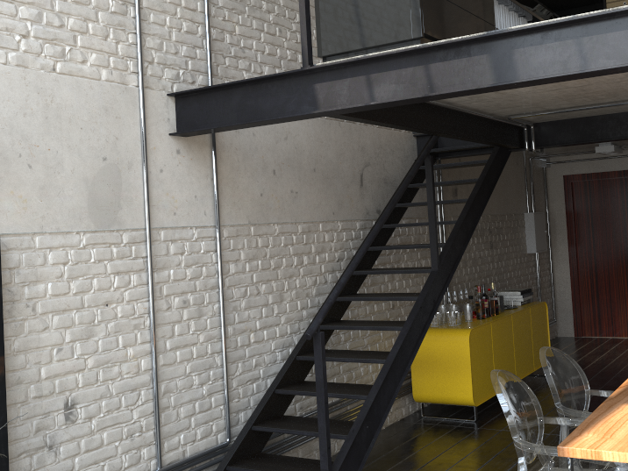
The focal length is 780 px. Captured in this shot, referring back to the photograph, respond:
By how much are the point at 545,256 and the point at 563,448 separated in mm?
7614

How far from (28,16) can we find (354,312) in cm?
338

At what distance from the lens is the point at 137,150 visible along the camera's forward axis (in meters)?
4.29

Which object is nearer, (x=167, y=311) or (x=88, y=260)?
(x=88, y=260)

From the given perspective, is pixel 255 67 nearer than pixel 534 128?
Yes

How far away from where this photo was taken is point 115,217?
414 centimetres

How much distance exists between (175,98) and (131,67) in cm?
35

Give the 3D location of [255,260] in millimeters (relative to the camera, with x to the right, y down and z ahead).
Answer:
(-381, 165, 5135)

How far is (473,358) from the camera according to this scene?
6440mm

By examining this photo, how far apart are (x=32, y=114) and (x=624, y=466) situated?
10.7ft

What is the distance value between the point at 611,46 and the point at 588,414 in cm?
181

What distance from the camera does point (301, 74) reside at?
405cm

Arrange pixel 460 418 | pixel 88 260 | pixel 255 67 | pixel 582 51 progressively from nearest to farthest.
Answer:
1. pixel 582 51
2. pixel 88 260
3. pixel 255 67
4. pixel 460 418

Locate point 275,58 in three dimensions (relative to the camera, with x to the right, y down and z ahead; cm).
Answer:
(-27, -124, 541)

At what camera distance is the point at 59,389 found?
150 inches

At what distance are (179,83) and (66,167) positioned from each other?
0.99m

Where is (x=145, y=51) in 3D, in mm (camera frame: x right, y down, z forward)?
(-949, -1037, 4369)

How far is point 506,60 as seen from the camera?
343 cm

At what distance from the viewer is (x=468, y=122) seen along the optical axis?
5.61m

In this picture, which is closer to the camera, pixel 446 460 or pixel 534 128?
pixel 446 460

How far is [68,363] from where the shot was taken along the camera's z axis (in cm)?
387

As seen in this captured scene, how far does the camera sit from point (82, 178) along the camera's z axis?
3969mm

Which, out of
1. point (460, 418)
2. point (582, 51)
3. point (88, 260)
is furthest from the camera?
point (460, 418)
